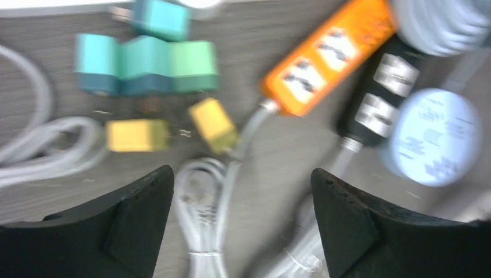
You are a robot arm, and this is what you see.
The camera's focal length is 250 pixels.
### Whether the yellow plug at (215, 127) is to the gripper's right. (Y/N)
N.

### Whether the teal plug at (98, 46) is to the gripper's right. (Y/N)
N.

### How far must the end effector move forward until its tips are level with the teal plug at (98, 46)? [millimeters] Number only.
104

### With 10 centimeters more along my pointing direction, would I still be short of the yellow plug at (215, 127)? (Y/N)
N.

